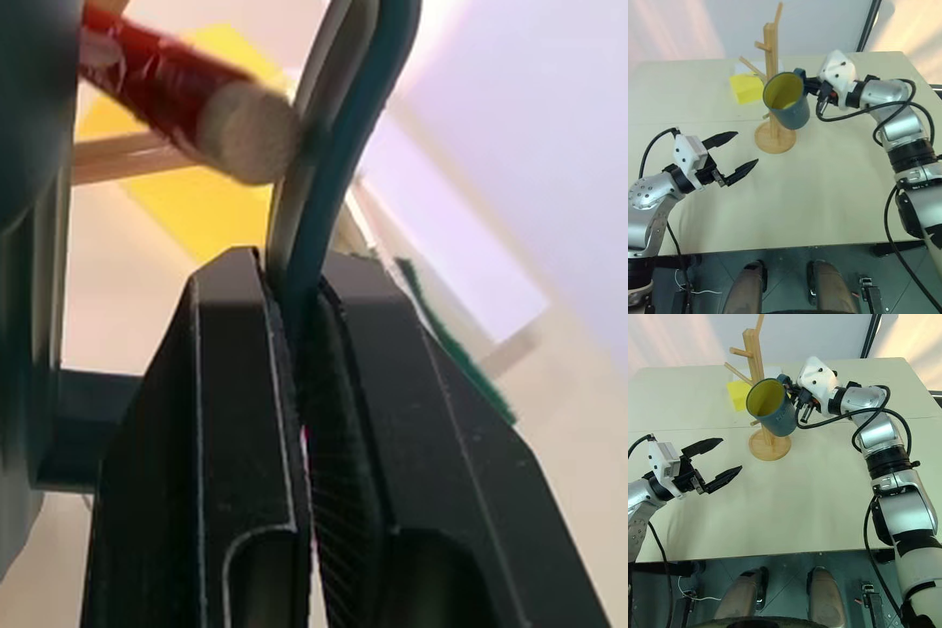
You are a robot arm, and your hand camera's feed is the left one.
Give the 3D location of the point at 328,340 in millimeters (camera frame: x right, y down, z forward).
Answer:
(1, 2, 77)

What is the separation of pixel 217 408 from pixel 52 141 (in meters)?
0.029

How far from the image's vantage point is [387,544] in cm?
6.3

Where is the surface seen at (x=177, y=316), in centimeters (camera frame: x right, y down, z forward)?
(-1.3, 0.0, 7.9)

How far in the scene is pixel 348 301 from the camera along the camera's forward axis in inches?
3.15

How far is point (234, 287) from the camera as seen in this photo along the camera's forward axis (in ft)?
0.266

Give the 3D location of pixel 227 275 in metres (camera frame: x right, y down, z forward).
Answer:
(-0.009, -0.004, 0.084)

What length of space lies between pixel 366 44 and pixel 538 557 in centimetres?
4.0

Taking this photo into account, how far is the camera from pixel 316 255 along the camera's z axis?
0.081 m

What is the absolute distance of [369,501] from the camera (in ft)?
0.212

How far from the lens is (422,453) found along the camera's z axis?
0.221 feet

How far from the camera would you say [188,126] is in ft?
0.260

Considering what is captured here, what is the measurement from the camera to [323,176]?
0.247 ft

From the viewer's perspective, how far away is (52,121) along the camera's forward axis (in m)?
0.072
